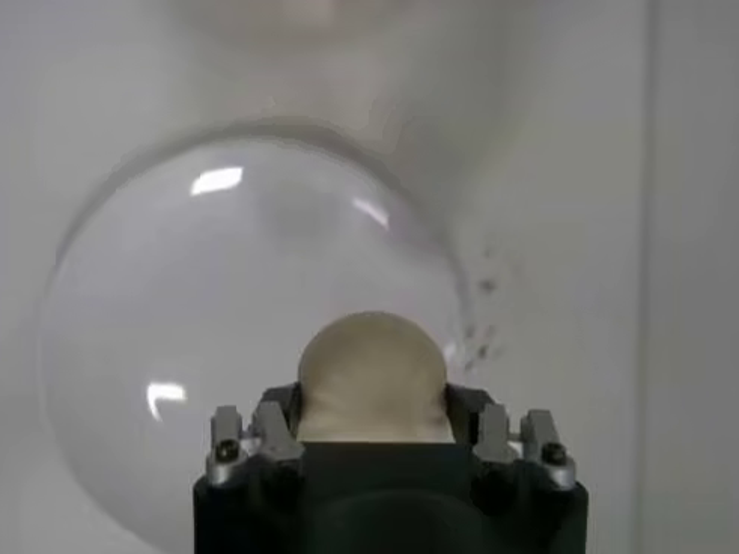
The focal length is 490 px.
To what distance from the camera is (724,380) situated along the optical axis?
1.431 ft

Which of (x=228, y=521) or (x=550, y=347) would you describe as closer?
(x=228, y=521)

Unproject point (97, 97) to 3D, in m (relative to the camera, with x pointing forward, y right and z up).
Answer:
(0.352, -0.200, 0.132)

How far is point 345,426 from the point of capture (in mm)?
205

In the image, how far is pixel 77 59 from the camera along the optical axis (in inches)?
13.75

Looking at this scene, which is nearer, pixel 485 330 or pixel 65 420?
pixel 65 420

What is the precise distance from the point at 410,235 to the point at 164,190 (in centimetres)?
18.4

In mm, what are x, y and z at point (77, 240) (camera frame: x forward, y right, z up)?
(332, -203, 25)

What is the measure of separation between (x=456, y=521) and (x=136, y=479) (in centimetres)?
31.3

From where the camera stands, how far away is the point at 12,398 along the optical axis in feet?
1.130

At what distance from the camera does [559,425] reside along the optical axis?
422 millimetres

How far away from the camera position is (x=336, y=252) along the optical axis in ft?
1.255

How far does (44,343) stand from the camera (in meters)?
0.334

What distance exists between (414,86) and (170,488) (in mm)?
361

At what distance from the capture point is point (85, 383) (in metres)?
0.345

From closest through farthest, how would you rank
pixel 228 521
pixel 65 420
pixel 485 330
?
pixel 228 521 < pixel 65 420 < pixel 485 330

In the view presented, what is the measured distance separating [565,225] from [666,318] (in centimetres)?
11.9

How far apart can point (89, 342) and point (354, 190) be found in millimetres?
222

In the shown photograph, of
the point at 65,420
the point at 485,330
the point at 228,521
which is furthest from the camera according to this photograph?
the point at 485,330

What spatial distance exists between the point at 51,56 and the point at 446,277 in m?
0.335

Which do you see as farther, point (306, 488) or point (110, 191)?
point (110, 191)

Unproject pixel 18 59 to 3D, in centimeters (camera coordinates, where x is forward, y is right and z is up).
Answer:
(34.3, -25.3, 15.7)

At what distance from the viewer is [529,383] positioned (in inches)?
16.44
